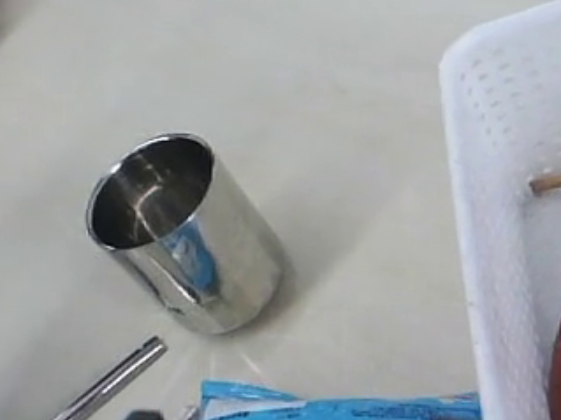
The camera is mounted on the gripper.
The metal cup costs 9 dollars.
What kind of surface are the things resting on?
A plain, pale, flat surface
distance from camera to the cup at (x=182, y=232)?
Depth: 35.9 cm.
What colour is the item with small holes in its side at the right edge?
White
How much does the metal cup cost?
The metal cup costs 9 dollars.
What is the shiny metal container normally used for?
Holding drinks
